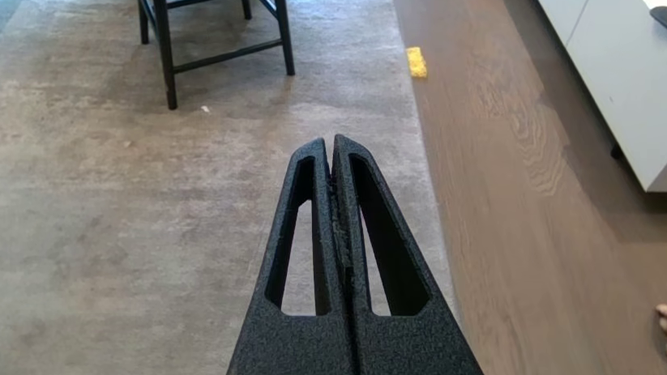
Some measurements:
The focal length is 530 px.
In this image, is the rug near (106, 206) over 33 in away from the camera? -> Yes
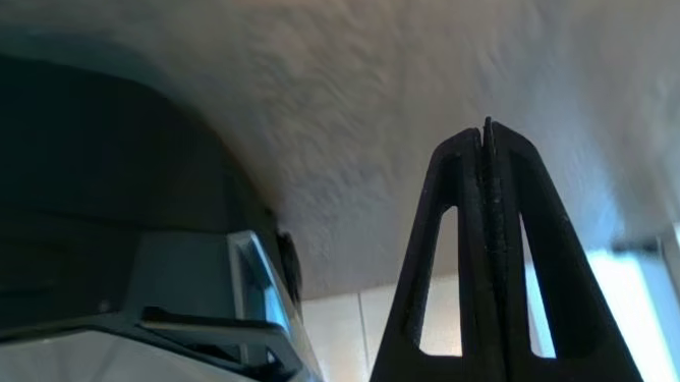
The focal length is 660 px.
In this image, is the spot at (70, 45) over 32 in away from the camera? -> No
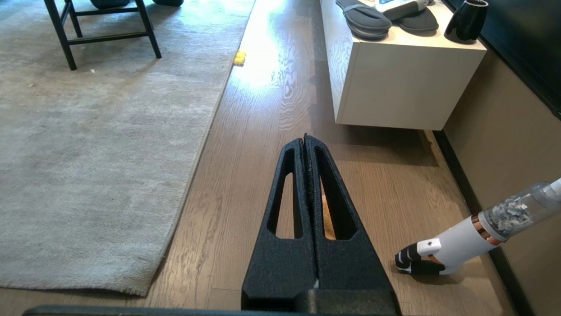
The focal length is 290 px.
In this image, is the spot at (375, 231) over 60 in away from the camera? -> No
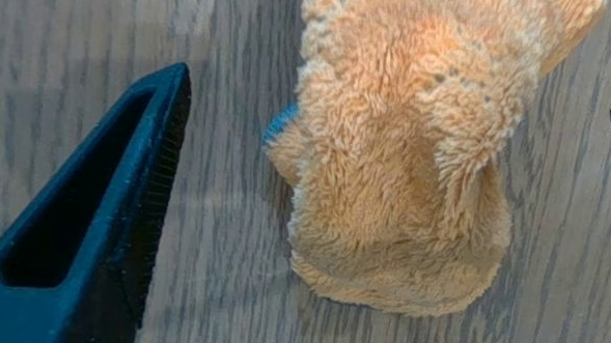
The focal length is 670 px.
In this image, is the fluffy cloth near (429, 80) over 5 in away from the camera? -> Yes
